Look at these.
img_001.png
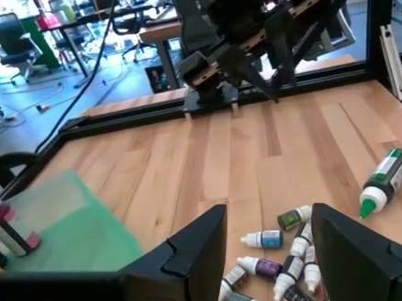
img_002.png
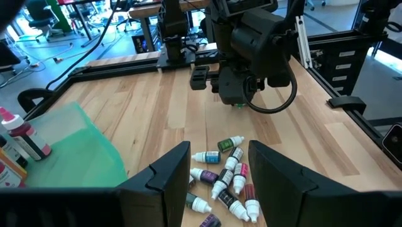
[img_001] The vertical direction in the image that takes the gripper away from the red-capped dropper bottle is up.
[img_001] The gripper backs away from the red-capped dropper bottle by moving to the right.
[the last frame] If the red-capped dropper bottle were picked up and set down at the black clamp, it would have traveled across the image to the right.
